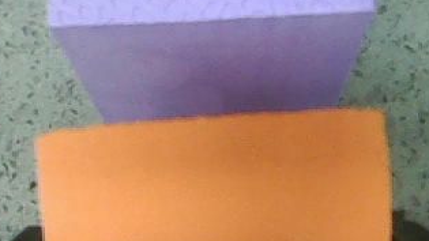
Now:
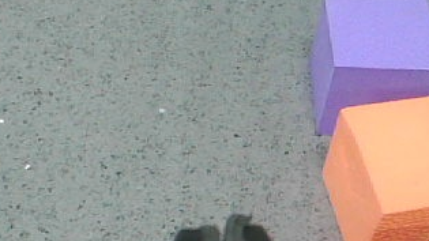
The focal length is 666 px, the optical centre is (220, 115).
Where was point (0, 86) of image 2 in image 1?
out of view
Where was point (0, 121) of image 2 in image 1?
out of view
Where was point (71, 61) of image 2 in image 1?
out of view
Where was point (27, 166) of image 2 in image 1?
out of view
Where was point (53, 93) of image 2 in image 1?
out of view
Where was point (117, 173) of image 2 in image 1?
out of view
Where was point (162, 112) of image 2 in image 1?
out of view
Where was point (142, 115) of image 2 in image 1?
out of view
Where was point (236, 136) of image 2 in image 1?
out of view
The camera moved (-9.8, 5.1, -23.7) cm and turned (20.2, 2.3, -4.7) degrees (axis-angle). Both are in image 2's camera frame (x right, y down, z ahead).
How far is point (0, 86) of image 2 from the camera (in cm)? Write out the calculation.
In image 1: out of view, so can't triangulate
Depth by eye: about 41.5 cm
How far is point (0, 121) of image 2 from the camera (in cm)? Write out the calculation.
In image 1: out of view, so can't triangulate
Depth by eye: about 39.7 cm
